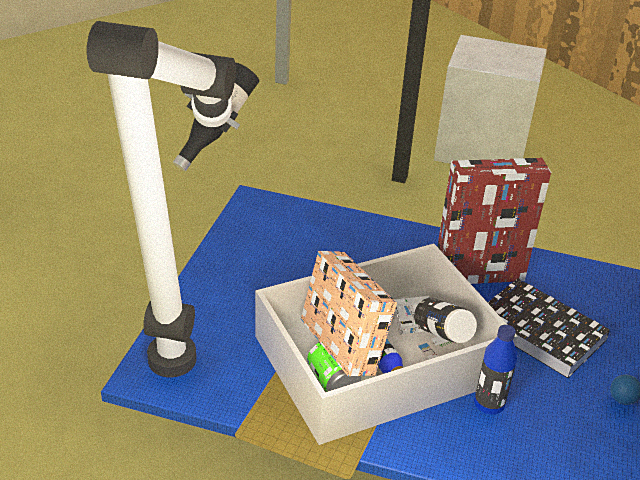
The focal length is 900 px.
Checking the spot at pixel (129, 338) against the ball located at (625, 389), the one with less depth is the ball located at (625, 389).
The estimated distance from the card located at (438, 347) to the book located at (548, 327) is twenty-three centimetres.
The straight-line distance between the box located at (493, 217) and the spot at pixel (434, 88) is two hundred thirty centimetres.
